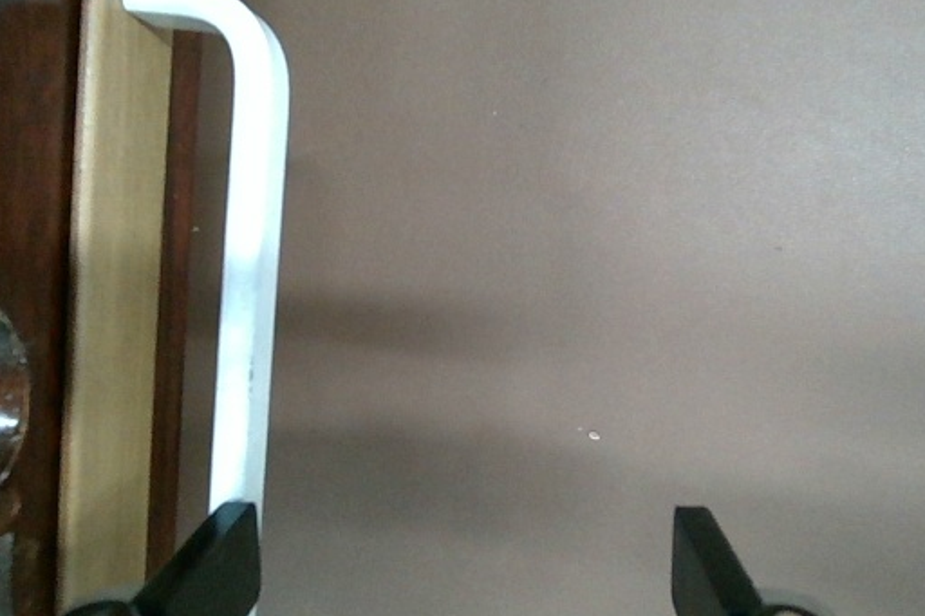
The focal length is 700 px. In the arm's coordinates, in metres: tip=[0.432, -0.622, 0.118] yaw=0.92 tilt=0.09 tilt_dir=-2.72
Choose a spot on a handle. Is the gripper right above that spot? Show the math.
Handle: pixel (177, 4)
Going straight down, the gripper lands at: (511, 411)
Error right in the image ≈ -0.054 m
Error up in the image ≈ 0.121 m
Image right, in the arm's axes = (cos(yaw), sin(yaw)) = (cos(0.92), sin(0.92)) = (0.606, 0.796)
Image up, in the arm's axes = (-sin(yaw), cos(yaw)) = (-0.796, 0.606)
Move = error right × image right + error up × image up = -0.054 × (0.606, 0.796) + 0.121 × (-0.796, 0.606) = (-0.129, 0.030) m
Goal = tip + move = (0.432, -0.622) + (-0.129, 0.030) = (0.303, -0.592) m
Distance to move = √((-0.129)² + 0.030²) = 0.132 m
Lined up (within 0.02 m)? 0.132 ≥ 0.02, so no
